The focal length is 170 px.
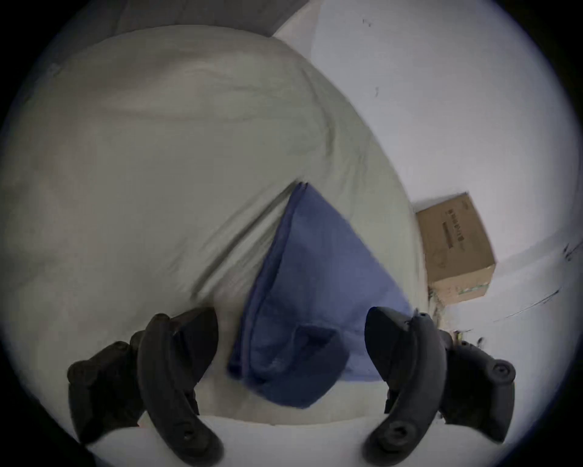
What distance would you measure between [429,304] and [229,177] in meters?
1.096

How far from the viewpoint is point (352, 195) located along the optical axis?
0.254 metres

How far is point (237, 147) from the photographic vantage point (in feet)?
0.408

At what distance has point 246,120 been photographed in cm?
13.9

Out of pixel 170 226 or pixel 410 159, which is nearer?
pixel 170 226

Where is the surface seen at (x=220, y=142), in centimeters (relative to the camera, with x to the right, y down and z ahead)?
(-5.5, -7.1, 11.4)

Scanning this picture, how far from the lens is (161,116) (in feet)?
0.273

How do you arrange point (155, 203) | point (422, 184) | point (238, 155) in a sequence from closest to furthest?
point (155, 203) < point (238, 155) < point (422, 184)

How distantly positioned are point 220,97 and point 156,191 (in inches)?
4.68

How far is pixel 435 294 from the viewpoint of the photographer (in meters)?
0.762

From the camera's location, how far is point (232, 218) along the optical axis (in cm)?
11.0

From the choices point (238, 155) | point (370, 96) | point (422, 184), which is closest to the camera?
point (238, 155)

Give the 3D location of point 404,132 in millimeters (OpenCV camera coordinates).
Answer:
(639, -578, 737)

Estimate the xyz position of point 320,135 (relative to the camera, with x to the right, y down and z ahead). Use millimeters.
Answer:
(44, -151, 235)

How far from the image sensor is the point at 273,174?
0.481 feet

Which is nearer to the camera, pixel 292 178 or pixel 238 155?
pixel 238 155

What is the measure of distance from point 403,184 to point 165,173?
50.56 inches

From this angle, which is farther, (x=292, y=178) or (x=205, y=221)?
(x=292, y=178)

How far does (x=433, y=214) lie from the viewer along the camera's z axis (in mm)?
1016

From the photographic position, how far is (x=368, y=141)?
486mm

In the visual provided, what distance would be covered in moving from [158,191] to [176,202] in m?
0.013

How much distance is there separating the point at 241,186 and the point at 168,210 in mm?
55

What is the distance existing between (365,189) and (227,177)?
0.274m
